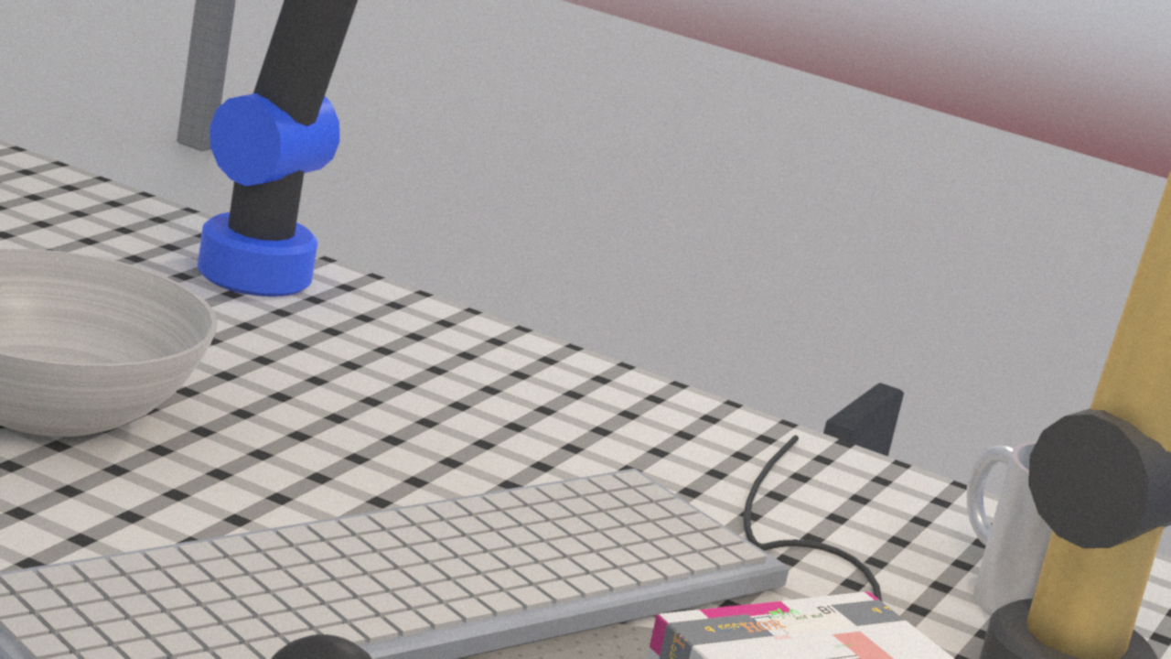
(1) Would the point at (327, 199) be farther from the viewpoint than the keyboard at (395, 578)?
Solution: Yes
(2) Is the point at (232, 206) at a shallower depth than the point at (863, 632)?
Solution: No
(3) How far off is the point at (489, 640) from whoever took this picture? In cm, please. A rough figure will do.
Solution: 113 centimeters
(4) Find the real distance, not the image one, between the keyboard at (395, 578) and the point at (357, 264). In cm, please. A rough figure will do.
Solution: 270 centimeters
